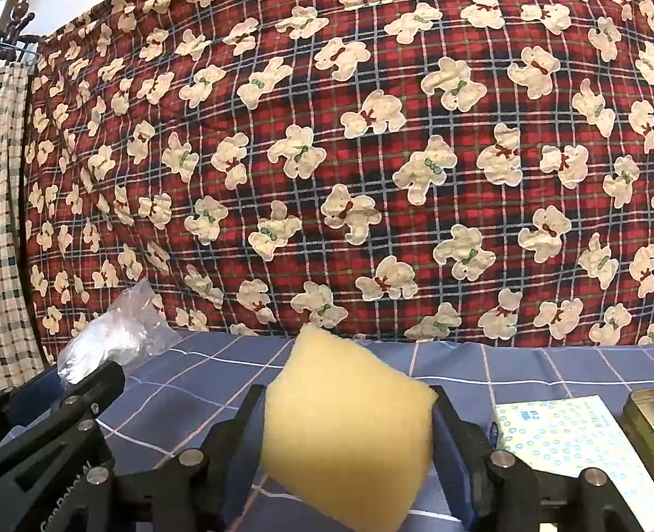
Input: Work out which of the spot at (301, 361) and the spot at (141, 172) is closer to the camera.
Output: spot at (301, 361)
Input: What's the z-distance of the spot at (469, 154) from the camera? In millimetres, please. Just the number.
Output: 346
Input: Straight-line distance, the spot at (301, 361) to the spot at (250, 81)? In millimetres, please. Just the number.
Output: 411
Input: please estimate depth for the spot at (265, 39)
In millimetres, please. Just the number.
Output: 394
